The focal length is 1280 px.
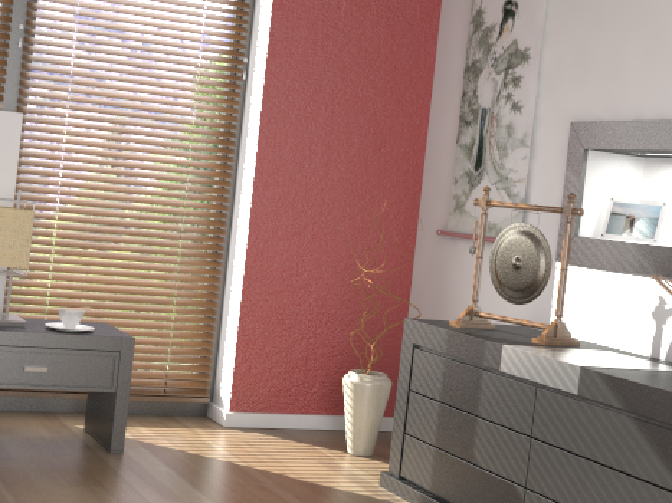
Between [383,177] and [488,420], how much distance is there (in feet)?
5.89

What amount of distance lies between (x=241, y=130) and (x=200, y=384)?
1.11 m

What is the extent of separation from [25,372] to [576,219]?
2.03 m

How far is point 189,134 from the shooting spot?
5.45 meters

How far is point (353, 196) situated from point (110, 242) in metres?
1.06

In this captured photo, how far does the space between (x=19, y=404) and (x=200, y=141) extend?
1324 mm

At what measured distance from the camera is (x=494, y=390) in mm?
3982

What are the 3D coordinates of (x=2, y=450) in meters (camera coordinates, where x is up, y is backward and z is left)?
(-0.70, -4.46, 1.17)

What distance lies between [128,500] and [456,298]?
1.87 m

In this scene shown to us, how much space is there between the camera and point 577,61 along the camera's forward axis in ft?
15.3

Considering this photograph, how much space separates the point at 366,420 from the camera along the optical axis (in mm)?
5029

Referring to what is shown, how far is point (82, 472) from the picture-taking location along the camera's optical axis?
4.28 metres

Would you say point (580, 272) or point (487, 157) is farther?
point (487, 157)

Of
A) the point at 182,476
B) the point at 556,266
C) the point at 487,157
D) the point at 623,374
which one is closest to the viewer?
the point at 623,374

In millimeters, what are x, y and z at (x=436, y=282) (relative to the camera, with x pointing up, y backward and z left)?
(-132, -5486, -430)

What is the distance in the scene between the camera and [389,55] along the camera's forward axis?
18.2 feet

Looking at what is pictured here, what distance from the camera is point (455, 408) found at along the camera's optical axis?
419cm

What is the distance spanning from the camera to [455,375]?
13.8 feet

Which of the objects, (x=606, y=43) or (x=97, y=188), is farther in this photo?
(x=97, y=188)

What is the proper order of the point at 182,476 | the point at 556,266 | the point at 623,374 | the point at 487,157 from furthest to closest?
the point at 487,157 → the point at 556,266 → the point at 182,476 → the point at 623,374

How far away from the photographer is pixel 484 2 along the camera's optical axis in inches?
208

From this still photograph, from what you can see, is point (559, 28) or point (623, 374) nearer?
point (623, 374)

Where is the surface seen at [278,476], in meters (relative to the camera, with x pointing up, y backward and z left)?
(-0.80, -4.54, 0.21)
